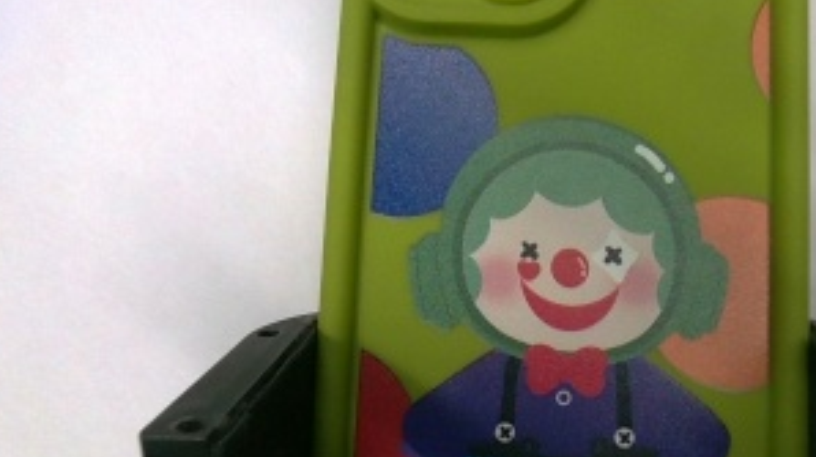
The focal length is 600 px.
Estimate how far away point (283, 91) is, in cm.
11.0
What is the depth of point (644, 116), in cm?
8.2
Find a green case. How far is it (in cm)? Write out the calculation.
Pixel: (565, 318)
Edges: (321, 303), (806, 303)
Apparent size = 806 - 321 = 485 px
Physical size ~ 6.5 cm
Depth = focal length * physical size / apparent size = 600 * 6.5 / 485 = 8.0 cm
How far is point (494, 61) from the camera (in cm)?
8.3
